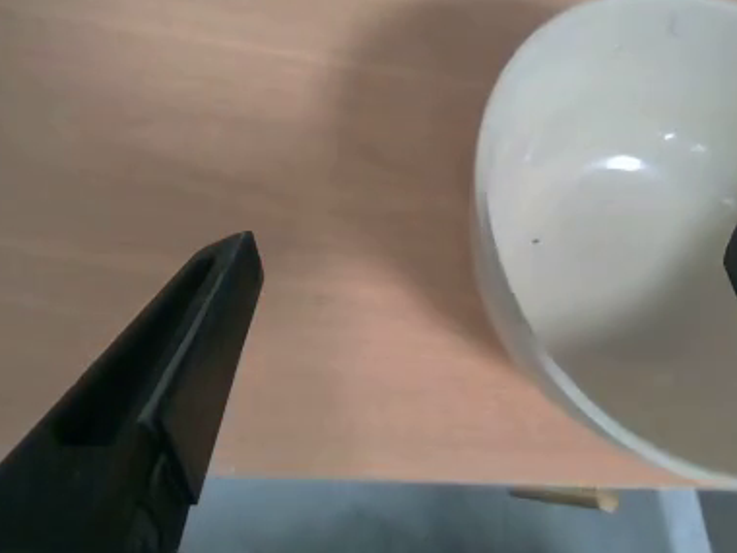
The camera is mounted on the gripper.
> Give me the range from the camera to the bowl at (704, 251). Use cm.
Approximately 23.3 cm.
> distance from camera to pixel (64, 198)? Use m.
Its depth is about 0.241 m.
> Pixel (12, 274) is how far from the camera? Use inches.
Pixel (12, 274) sits about 9.2 in away.
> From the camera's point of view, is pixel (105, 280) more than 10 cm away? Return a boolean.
true
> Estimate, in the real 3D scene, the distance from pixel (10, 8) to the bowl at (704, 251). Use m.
The distance is about 0.281 m.
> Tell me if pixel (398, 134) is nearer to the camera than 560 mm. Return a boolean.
true
